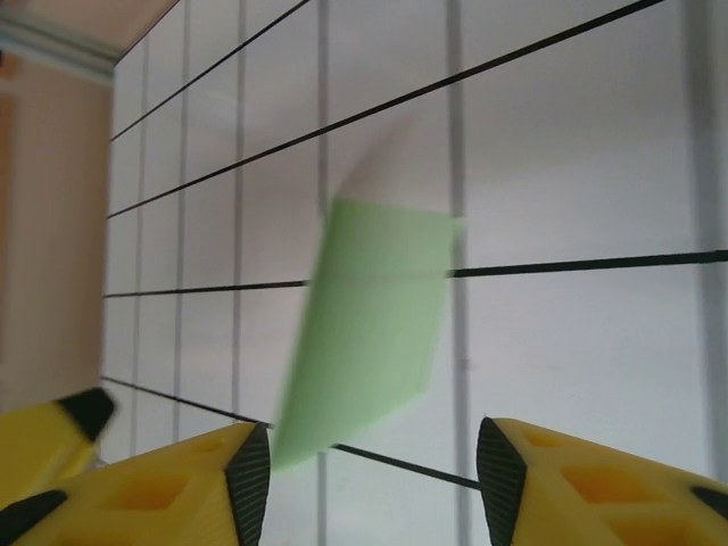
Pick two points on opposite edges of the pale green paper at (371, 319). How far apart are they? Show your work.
Real size ≈ 14.0 cm
Edge pixels: (343, 440), (398, 208)
Apparent size = sqrt((398 - 343)^2 + (440 - 208)^2) = 238 px
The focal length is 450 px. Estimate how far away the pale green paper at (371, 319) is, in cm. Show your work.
Distance = focal length * real size / apparent size = 450 * 14.0 / 238 = 26.5 cm
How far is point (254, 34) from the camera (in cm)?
35.7
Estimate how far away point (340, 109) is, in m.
0.285
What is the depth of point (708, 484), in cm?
6.4
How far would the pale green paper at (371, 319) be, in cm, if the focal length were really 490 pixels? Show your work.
Distance = focal length * real size / apparent size = 490 * 14.0 / 238 = 28.8 cm
